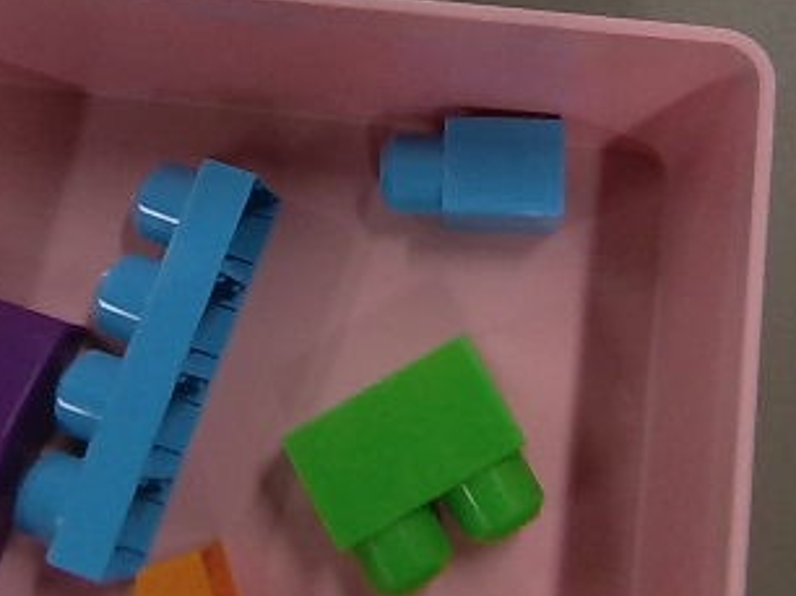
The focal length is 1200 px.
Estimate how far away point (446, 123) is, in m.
0.385
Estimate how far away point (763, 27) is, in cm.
41.8
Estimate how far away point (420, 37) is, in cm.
33.3
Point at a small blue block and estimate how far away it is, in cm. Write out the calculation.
Position in the image: (485, 175)
Endpoints: (381, 174), (563, 174)
Apparent size = 563 - 381 = 182 px
Actual size ≈ 5.9 cm
Distance from the camera = focal length · actual size / apparent size = 1200 · 5.9 / 182 = 38.9 cm
